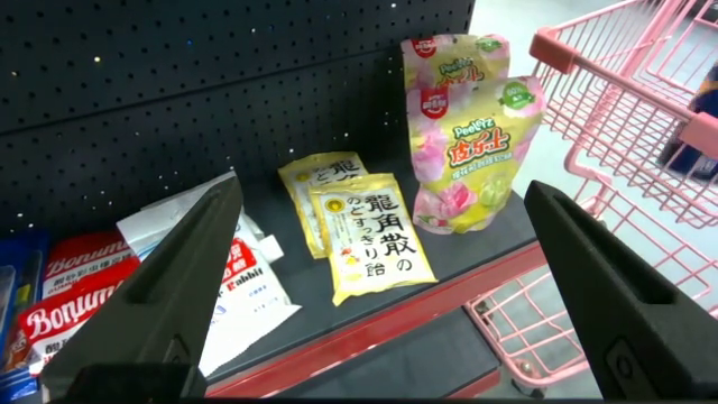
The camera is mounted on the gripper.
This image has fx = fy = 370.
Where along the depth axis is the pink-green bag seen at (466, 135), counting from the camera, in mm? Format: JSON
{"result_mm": 438}
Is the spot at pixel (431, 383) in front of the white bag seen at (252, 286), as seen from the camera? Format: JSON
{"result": false}
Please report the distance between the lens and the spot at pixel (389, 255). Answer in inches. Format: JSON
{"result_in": 18.6}
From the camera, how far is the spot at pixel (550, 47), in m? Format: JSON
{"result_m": 0.474}
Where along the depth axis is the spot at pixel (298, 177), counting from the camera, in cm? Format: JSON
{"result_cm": 57.3}
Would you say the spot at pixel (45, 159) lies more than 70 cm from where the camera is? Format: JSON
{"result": false}
